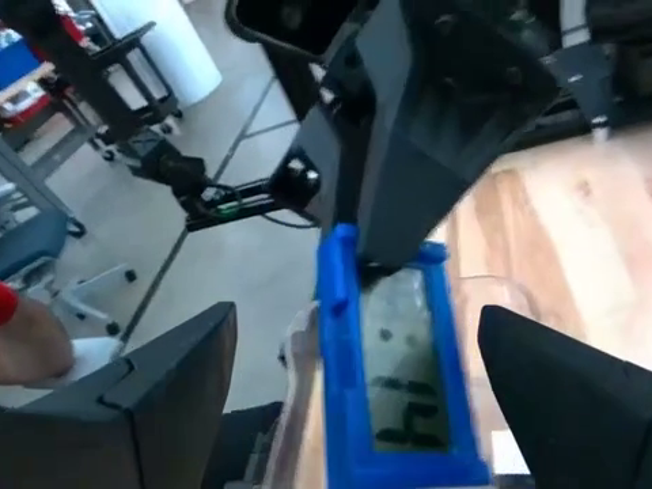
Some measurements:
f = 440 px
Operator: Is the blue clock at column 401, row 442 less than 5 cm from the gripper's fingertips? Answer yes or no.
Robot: yes
